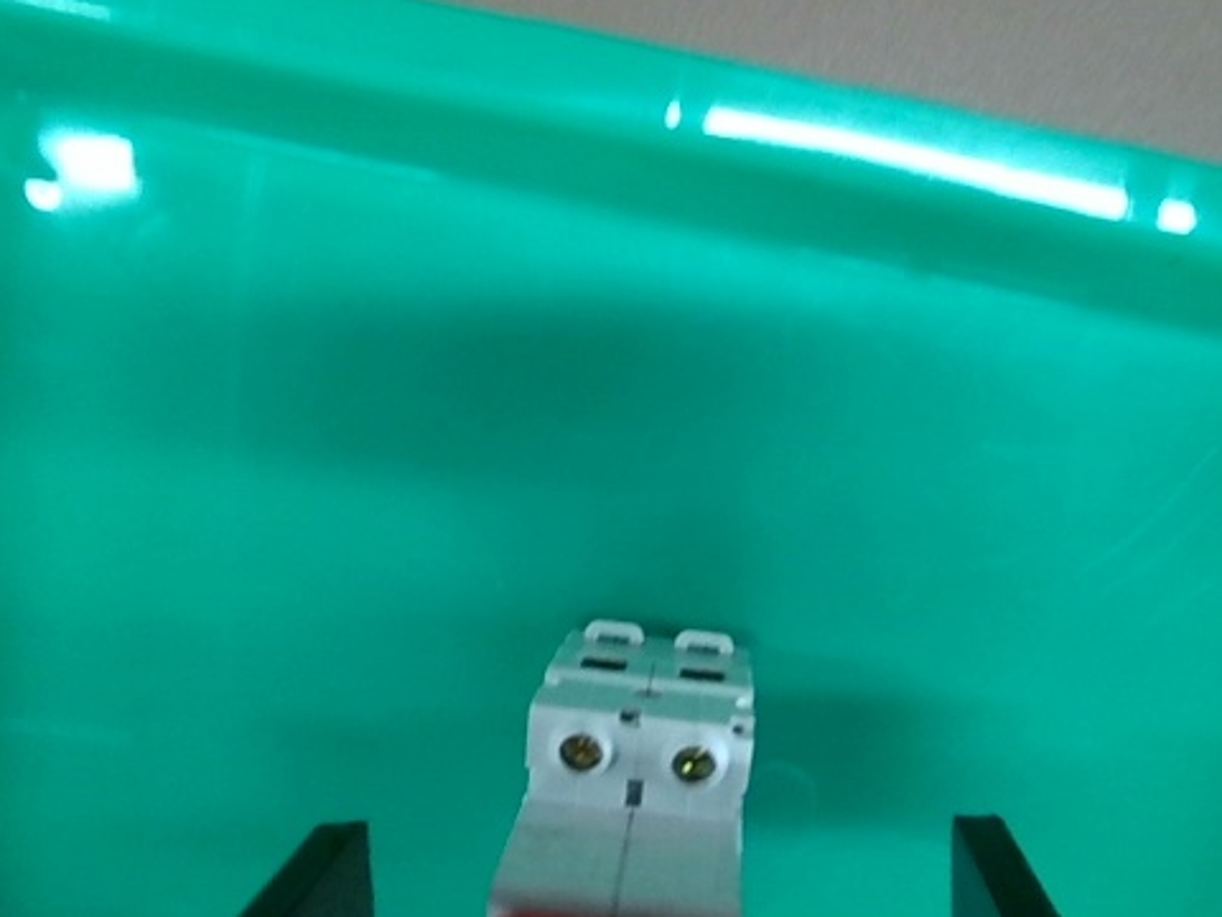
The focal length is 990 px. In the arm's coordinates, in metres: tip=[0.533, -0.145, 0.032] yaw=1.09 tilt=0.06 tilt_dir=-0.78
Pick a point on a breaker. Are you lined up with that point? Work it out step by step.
Breaker: pixel (630, 885)
Spot straight below the gripper: (661, 836)
Offset right in the image ≈ -0.002 m
Offset up in the image ≈ 0.007 m, ignoring height (the point only appears below the landing spot because of the viewpoint)
Image right, in the arm's axes = (cos(yaw), sin(yaw)) = (cos(1.09), sin(1.09)) = (0.462, 0.887)
Image up, in the arm's axes = (-sin(yaw), cos(yaw)) = (-0.887, 0.462)
Move = offset right * image right + offset up * image up = -0.002 * (0.462, 0.887) + 0.007 * (-0.887, 0.462) = (-0.007, 0.001) m
New position = tip + move = (0.533, -0.145) + (-0.007, 0.001) = (0.526, -0.144) m
Length of the move = sqrt((-0.007)^2 + 0.001^2) = 0.007 m
Lined up (within 0.02 m)? 0.007 < 0.02, so yes
